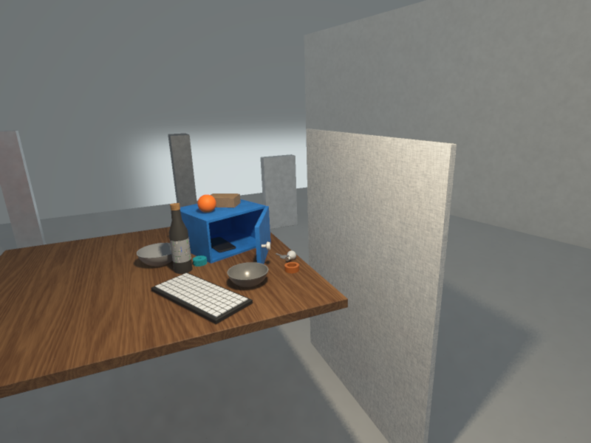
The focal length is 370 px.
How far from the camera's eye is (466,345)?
2.188 metres

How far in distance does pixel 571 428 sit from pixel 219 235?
173.4 centimetres

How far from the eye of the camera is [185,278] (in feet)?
3.813

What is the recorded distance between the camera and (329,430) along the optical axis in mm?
1647

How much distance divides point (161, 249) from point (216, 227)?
269mm

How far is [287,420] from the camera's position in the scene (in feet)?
5.591

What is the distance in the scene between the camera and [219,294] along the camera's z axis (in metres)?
1.055

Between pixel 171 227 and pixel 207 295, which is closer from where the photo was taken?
pixel 207 295

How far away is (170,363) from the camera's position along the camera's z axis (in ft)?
6.918

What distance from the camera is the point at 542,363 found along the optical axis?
79.40 inches

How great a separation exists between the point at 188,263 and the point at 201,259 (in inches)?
2.36

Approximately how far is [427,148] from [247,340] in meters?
1.661

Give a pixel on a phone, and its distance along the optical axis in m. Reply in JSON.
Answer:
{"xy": [221, 244], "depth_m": 1.441}

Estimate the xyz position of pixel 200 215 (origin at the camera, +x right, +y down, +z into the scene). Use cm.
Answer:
(-34.0, -2.2, 133.8)

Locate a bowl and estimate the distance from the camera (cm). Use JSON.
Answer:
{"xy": [247, 273], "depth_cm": 119.4}

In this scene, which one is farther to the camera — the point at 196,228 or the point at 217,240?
the point at 217,240

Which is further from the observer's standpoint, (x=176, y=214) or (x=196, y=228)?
(x=196, y=228)

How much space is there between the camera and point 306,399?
1.825 metres

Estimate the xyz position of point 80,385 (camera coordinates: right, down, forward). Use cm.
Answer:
(-113.0, 86.2, 196.0)

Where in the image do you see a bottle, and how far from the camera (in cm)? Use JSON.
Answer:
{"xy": [179, 242], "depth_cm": 120.6}
